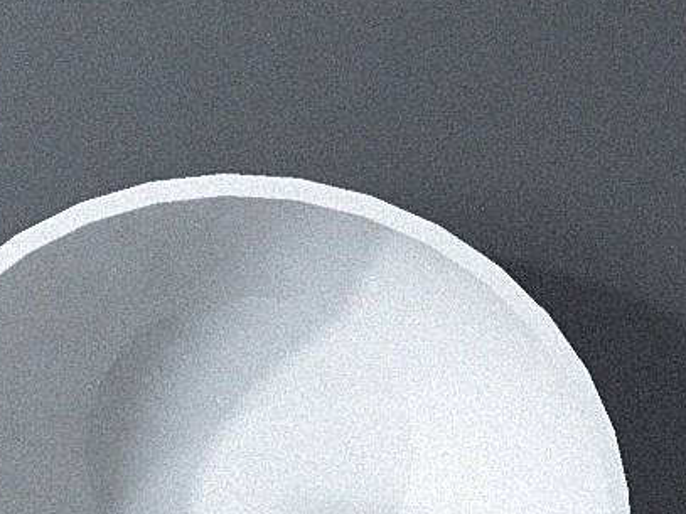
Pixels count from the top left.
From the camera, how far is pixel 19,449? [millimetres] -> About 162 mm.
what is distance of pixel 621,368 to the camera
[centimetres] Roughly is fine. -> About 18 cm.
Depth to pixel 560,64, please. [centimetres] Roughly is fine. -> About 17 cm.
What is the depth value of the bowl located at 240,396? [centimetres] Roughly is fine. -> About 17 cm.
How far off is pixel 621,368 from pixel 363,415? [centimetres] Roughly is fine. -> About 5 cm.
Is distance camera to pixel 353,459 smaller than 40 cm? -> Yes.
